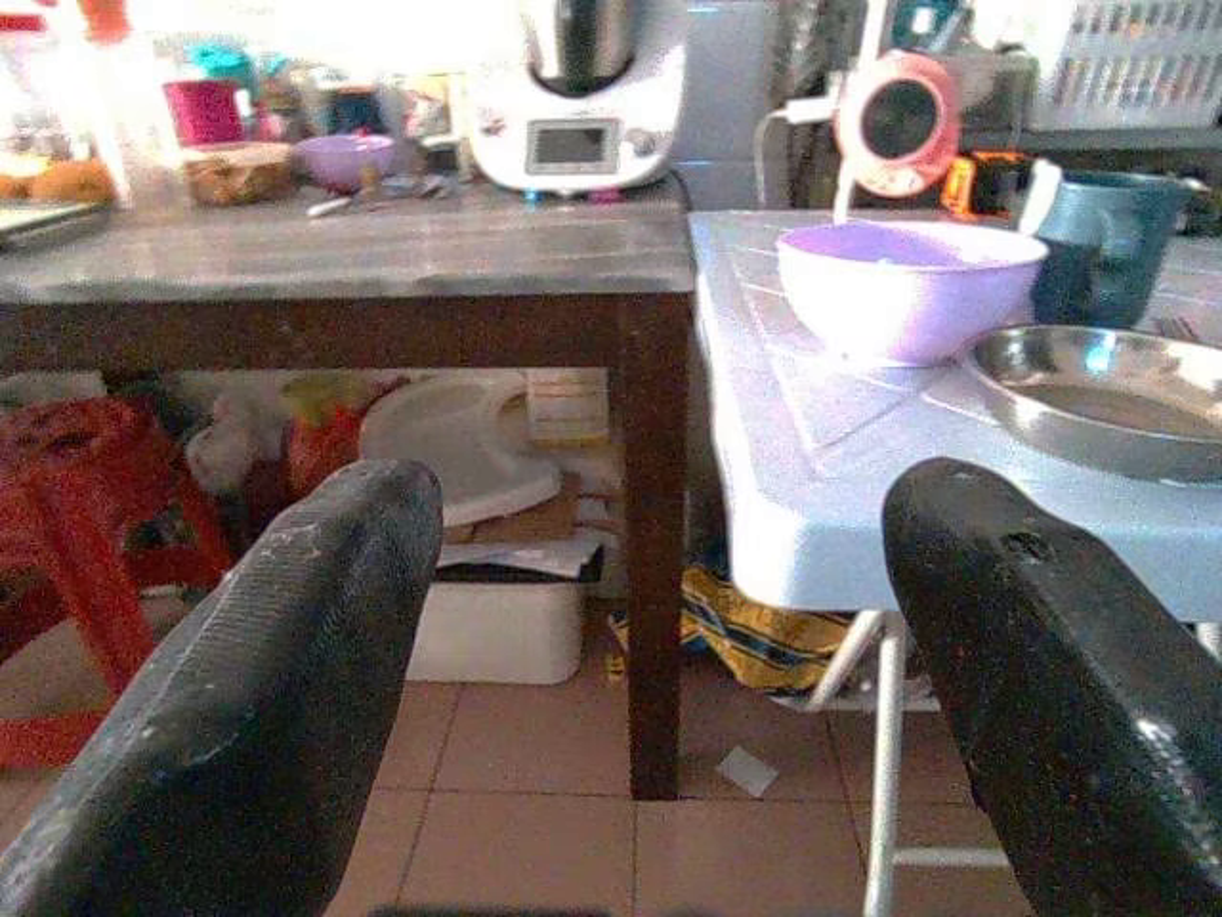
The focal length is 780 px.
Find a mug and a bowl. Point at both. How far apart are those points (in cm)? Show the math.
Mug: pixel (1104, 224), depth ≈ 40.2 cm
Bowl: pixel (892, 295), depth ≈ 37.3 cm
Gap across the image ≈ 13.0 cm
Depth gap = 40.2 - 37.3 = 2.9 cm
Distance = sqrt(gap across the image^2 + depth gap^2) = sqrt(13.0^2 + 2.9^2) = 13.3 cm
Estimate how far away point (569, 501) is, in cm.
107.9
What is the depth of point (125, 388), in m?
1.21
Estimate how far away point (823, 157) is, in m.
0.97
